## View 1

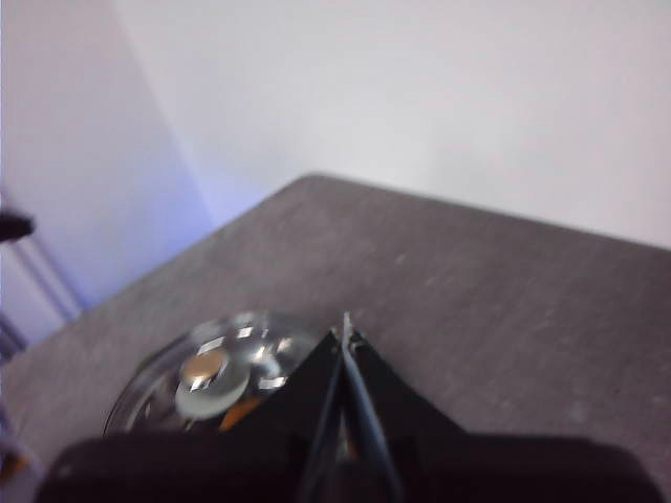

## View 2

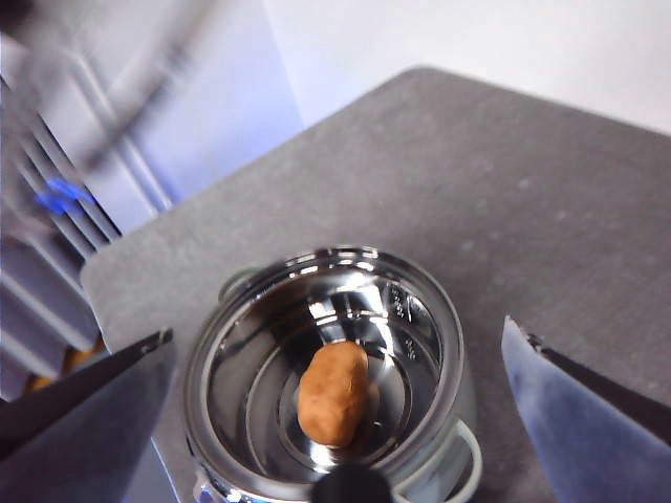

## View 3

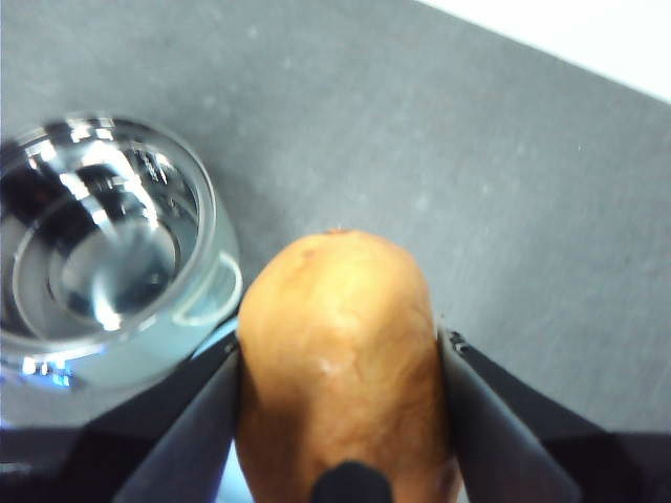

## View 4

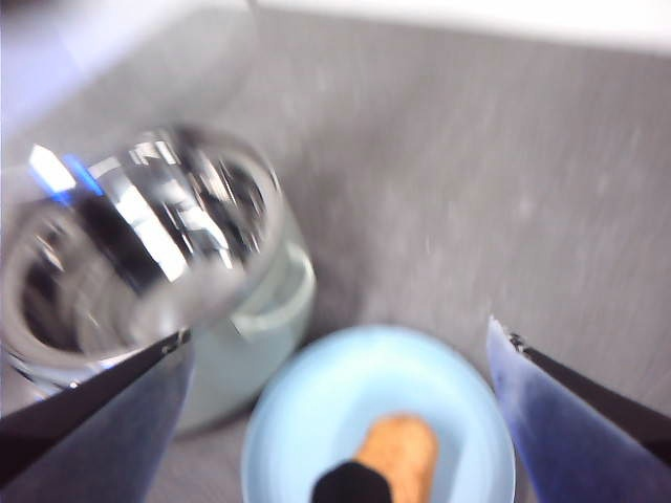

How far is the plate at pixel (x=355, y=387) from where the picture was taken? 40.2 cm
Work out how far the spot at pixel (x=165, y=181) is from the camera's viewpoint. 45.3 cm
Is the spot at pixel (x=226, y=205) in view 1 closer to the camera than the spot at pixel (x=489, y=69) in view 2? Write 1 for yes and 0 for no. 0
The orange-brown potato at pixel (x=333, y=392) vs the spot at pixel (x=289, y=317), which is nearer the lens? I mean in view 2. The orange-brown potato at pixel (x=333, y=392)
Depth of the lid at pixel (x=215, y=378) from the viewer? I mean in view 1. 42.2 cm
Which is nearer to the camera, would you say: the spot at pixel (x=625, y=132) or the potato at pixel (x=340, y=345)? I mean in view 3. The potato at pixel (x=340, y=345)
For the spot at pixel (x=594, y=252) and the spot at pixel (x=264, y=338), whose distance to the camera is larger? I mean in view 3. The spot at pixel (x=594, y=252)
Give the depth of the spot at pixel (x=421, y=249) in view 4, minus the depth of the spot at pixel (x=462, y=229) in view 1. -36.2 cm
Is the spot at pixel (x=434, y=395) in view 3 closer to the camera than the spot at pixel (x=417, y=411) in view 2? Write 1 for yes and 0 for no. 1
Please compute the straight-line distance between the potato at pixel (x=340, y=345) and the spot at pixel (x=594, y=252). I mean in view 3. 56.3 cm
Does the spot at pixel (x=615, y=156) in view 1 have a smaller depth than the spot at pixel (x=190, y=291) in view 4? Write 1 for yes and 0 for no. 0
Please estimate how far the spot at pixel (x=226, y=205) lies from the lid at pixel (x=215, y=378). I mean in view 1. 125.6 cm
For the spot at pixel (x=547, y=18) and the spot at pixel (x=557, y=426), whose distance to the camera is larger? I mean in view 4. The spot at pixel (x=547, y=18)
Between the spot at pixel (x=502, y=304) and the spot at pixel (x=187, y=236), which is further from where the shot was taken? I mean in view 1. The spot at pixel (x=187, y=236)
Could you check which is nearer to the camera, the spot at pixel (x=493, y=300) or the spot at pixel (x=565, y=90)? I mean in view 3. The spot at pixel (x=493, y=300)
